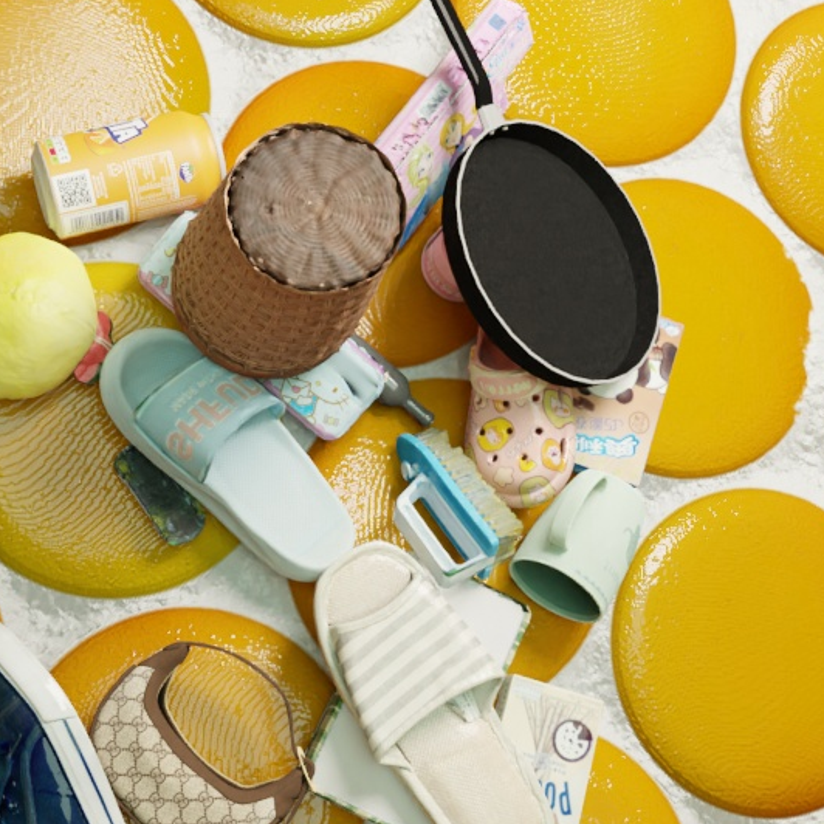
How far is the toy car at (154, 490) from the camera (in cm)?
110.8
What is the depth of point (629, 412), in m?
1.19
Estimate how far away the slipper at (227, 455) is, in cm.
109.6
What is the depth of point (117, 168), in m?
1.09
